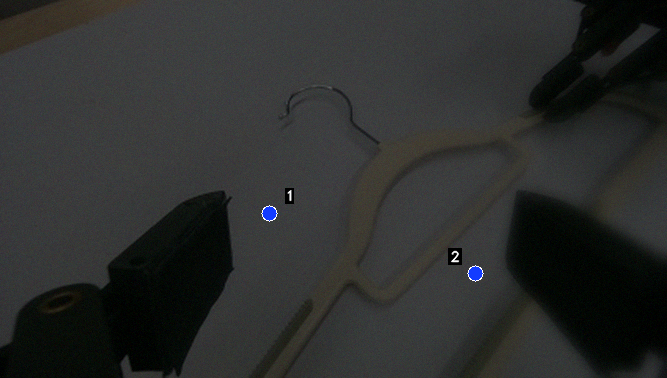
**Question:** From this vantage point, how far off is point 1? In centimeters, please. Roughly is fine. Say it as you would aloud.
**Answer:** Twenty centimetres

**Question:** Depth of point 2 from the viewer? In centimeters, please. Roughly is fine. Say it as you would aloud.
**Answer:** Nineteen centimetres

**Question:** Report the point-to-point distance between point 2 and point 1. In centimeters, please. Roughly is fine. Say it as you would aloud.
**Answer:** Twelve centimetres

